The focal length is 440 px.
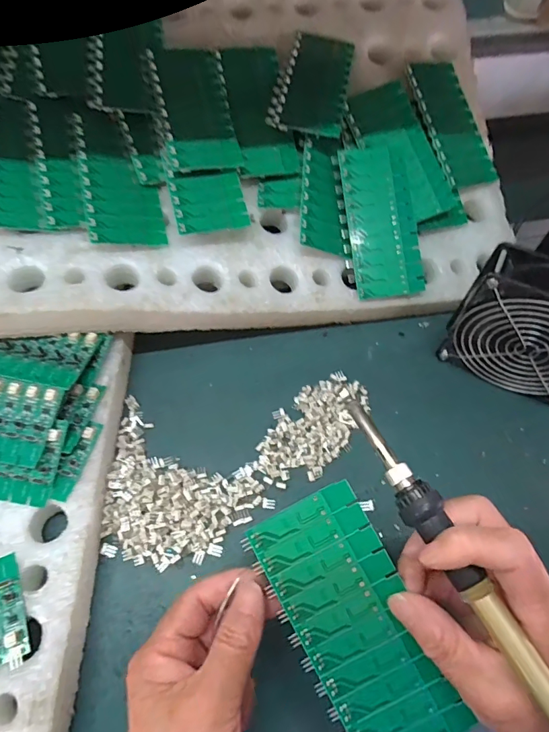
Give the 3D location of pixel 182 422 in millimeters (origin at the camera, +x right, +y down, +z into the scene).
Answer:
(-81, 49, 391)

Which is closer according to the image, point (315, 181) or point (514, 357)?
point (514, 357)

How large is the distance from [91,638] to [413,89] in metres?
0.56

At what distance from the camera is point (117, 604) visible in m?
0.32

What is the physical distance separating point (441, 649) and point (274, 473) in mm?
177

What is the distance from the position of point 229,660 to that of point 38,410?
21.9 cm

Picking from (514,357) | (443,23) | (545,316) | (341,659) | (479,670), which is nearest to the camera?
(479,670)

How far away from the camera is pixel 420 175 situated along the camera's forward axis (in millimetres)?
418

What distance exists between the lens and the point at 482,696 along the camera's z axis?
206mm

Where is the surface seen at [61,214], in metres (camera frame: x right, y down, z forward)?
(-0.174, -0.123, 0.363)

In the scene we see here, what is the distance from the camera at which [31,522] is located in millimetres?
316

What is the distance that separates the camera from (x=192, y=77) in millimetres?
415

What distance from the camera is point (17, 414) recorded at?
12.81 inches

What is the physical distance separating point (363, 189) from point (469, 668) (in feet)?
1.20

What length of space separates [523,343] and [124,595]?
0.36 m

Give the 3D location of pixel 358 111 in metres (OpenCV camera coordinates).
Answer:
(0.082, -0.246, 0.430)

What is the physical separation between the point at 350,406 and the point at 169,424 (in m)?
0.20

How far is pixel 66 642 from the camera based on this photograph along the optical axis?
0.28 metres

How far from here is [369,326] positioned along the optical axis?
0.44m

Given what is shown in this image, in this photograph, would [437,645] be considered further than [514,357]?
No

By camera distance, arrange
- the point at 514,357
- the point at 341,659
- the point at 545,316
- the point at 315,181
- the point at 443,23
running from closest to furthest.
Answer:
the point at 341,659, the point at 545,316, the point at 514,357, the point at 315,181, the point at 443,23

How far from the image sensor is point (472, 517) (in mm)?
229

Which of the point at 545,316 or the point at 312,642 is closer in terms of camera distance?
the point at 312,642
